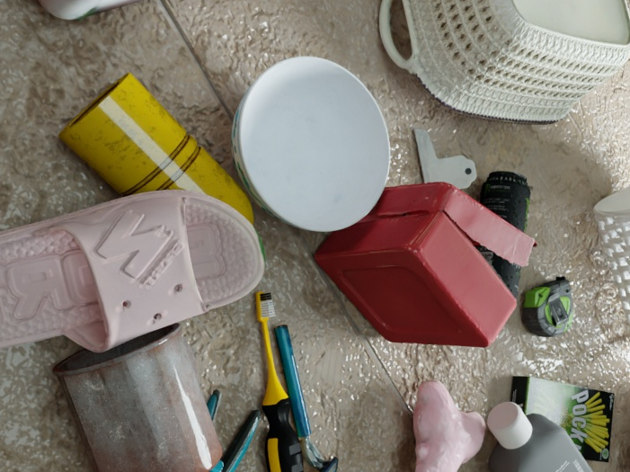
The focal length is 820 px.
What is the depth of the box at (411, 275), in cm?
72.8
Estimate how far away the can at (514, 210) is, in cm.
86.4
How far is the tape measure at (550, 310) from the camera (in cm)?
92.1
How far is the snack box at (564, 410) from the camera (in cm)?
92.8
